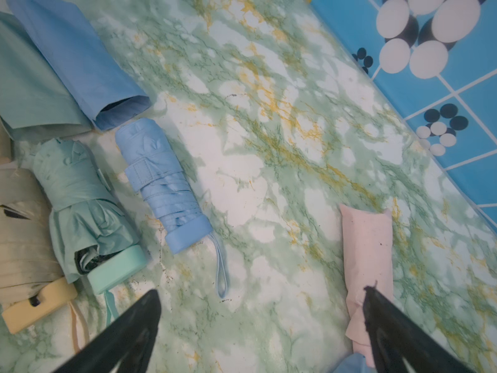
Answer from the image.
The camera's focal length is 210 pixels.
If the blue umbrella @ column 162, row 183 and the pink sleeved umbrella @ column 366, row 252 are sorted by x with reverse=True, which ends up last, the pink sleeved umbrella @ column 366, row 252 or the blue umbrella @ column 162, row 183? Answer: the blue umbrella
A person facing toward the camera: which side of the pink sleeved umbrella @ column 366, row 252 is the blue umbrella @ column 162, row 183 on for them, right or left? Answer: right
